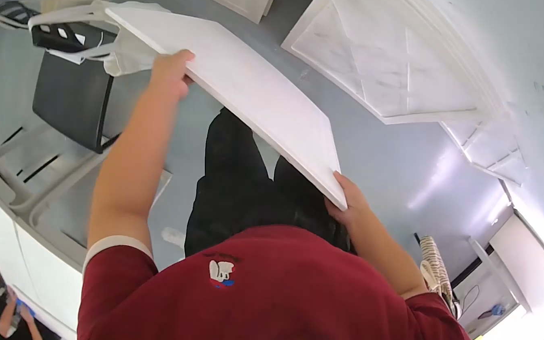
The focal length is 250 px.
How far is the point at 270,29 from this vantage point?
0.93 meters

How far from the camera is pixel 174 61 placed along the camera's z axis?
333 mm

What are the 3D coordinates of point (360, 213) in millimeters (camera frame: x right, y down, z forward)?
(162, 77, 427)

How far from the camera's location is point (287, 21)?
908 mm

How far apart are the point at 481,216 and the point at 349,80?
4.711 ft

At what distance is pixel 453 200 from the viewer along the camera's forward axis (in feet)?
4.25

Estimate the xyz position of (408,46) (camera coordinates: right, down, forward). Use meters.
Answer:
(0.367, -0.342, 0.541)

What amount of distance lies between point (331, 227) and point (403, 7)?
0.52m

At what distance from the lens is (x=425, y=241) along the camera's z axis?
3.833 ft

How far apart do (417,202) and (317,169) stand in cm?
120.6

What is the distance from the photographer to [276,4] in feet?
2.77

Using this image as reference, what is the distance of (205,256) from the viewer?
8.73 inches

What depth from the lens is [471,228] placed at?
132.5 cm

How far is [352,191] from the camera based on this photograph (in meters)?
0.46

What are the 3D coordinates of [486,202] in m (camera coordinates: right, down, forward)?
(1.537, 0.197, 1.276)

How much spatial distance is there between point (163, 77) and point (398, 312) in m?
0.41
